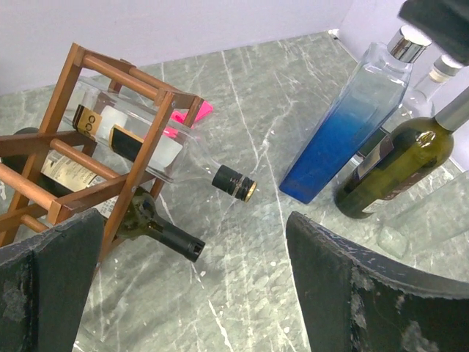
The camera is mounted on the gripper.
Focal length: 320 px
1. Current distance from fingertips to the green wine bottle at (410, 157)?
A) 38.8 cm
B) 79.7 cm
A
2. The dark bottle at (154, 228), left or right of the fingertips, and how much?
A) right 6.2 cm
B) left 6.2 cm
B
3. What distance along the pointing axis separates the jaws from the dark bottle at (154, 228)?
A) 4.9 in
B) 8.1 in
A
